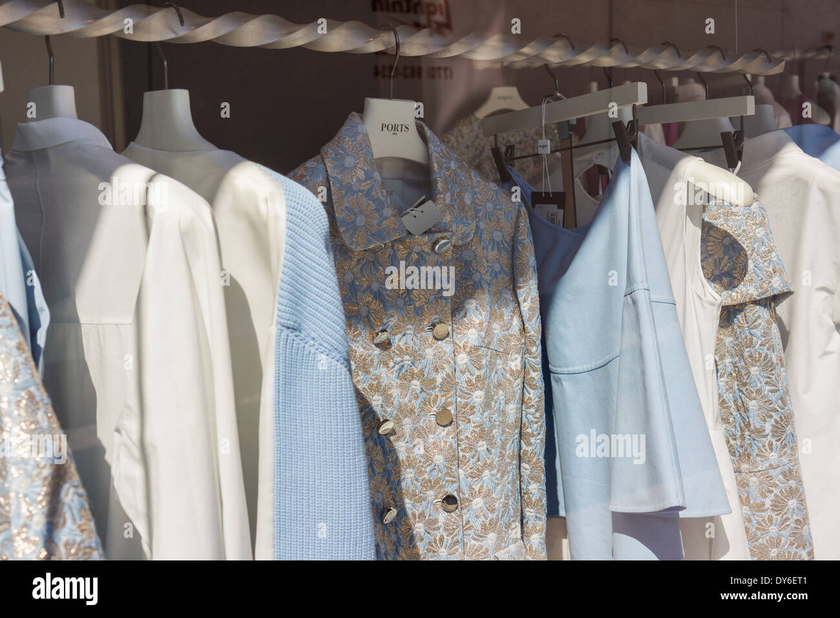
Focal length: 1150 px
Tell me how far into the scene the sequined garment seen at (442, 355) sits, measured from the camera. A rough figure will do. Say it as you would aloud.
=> One hundred seventy-eight centimetres
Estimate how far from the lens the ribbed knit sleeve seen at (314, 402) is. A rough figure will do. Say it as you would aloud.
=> One hundred forty-seven centimetres
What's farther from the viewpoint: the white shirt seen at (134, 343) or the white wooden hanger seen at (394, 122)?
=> The white wooden hanger
